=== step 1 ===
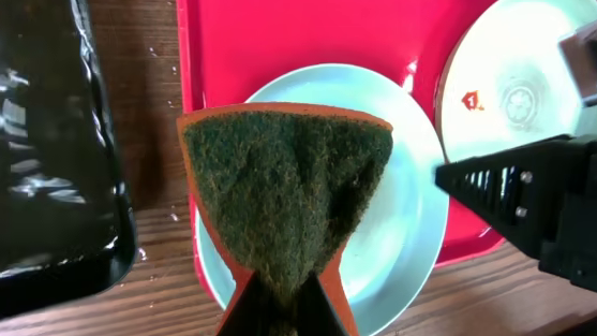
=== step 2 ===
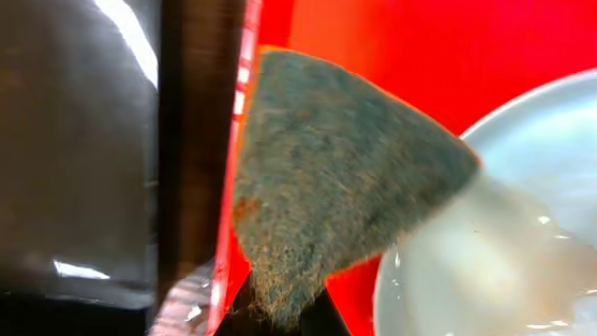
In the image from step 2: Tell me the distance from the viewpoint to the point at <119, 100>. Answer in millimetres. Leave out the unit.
164
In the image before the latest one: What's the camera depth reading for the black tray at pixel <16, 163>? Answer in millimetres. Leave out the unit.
174
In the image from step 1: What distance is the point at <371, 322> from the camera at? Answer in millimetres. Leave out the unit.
257
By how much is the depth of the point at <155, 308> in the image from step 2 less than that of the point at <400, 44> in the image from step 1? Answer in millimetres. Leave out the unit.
82
